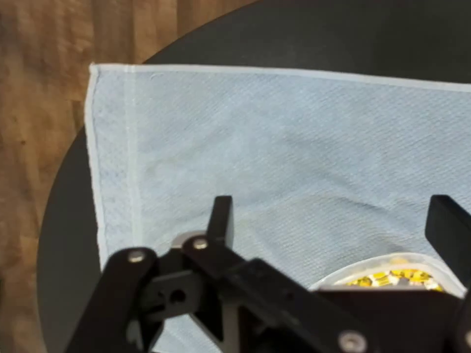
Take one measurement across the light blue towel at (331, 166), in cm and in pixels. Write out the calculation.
Physical span ≈ 22.0 cm
Endpoints: (327, 274), (335, 73)
Apparent span = √((335 − 327)² + (274 − 73)²) = 201 px
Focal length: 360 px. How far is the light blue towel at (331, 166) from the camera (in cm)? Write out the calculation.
Depth = focal length × physical span ÷ apparent span = 360 × 22.0 ÷ 201 = 39.4 cm
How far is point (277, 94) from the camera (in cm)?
37.3
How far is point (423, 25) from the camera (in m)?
0.320
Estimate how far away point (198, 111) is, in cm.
40.4
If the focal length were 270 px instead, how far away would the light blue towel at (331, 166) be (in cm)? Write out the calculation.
Depth = focal length × physical span ÷ apparent span = 270 × 22.0 ÷ 201 = 29.6 cm
